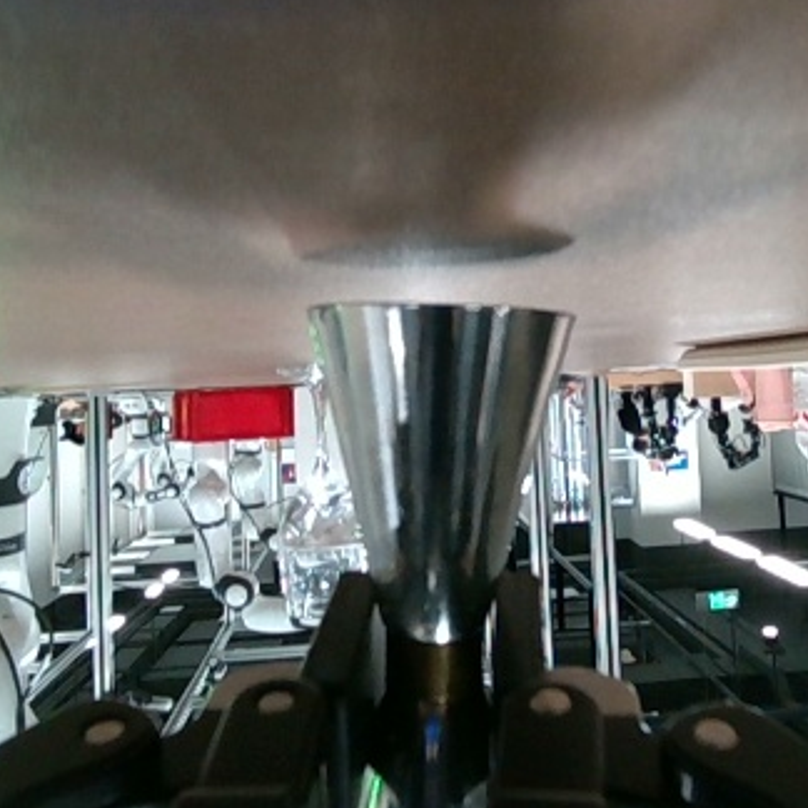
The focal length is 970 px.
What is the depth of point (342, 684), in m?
0.126
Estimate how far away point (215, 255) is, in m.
0.141
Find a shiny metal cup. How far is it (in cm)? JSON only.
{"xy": [435, 387], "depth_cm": 12.3}
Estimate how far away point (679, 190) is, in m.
0.111
